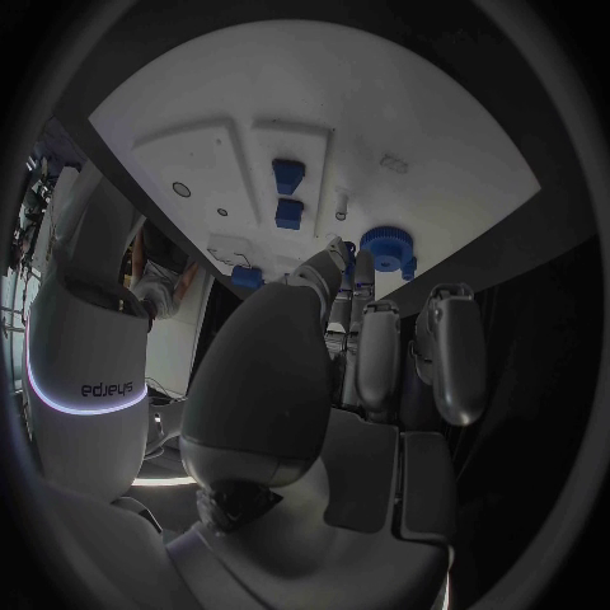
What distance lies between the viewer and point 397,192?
114 millimetres

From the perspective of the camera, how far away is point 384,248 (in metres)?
0.161

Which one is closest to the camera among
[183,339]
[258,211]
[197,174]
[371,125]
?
[371,125]

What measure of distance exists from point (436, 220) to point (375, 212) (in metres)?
0.058

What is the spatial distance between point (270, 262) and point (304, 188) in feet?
0.594

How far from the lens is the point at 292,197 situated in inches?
5.37

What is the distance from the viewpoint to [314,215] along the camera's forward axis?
0.501 feet

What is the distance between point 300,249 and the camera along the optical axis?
0.233 metres

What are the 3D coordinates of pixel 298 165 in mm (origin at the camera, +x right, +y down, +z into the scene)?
(-6, -80, 106)

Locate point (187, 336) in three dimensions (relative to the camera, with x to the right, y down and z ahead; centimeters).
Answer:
(-146.0, 28.1, 179.1)

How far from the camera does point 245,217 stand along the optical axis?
174 mm

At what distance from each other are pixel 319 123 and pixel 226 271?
1.210 ft

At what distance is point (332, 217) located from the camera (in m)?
0.163

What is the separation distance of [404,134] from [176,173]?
19.0 cm

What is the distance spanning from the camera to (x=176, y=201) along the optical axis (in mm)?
155

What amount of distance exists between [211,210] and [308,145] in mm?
136

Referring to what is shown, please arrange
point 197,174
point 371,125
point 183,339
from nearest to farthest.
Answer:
1. point 371,125
2. point 197,174
3. point 183,339

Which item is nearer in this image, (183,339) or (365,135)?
(365,135)

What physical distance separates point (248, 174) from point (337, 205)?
81 millimetres

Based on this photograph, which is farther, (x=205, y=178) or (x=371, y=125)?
(x=205, y=178)

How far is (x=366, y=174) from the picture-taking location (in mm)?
109

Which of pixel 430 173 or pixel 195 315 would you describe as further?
pixel 195 315

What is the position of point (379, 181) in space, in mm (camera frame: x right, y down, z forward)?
(55, -77, 111)
